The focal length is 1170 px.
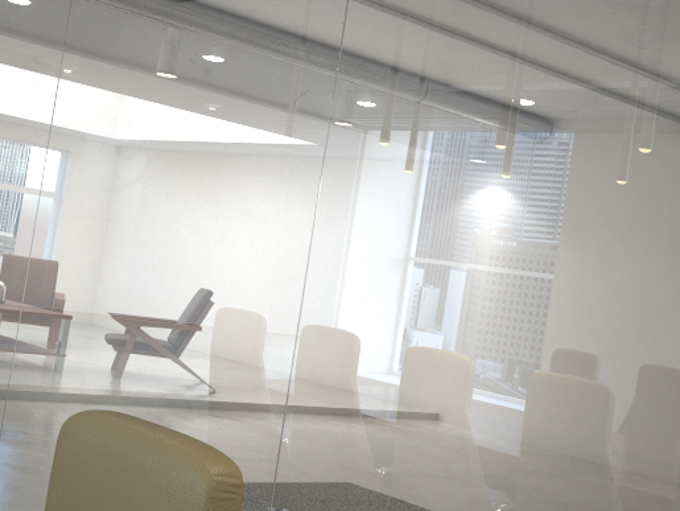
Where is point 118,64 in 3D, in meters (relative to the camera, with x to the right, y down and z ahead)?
(-1.01, -0.88, 5.28)

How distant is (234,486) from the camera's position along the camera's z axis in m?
1.71

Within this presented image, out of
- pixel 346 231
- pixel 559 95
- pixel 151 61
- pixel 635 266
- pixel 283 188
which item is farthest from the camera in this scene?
pixel 151 61

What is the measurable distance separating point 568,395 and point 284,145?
155 cm

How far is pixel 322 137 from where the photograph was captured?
13.9ft

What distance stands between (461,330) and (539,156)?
588 millimetres

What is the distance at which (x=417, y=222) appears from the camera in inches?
151

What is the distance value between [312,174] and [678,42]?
146 centimetres

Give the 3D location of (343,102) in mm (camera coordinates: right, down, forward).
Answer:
(13, -547, 4167)

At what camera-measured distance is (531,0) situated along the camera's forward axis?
3.62m

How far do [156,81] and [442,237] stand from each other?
1.84 metres

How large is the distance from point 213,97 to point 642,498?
2.42m

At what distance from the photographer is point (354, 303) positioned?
4.01 meters

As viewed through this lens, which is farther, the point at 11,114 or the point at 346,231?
the point at 11,114

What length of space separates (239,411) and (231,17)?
5.19ft

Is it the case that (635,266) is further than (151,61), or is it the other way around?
(151,61)

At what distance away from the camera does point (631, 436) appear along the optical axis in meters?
3.20

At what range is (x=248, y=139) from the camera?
4530mm

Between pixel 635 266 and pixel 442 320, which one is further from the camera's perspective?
pixel 442 320

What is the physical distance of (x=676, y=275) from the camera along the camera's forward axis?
3.16 metres

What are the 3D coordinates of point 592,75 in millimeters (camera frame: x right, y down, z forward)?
(730, -522, 3426)

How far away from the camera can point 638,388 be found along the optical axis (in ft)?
10.5

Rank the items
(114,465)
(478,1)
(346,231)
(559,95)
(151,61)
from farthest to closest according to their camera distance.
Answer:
(151,61) > (346,231) > (478,1) > (559,95) > (114,465)
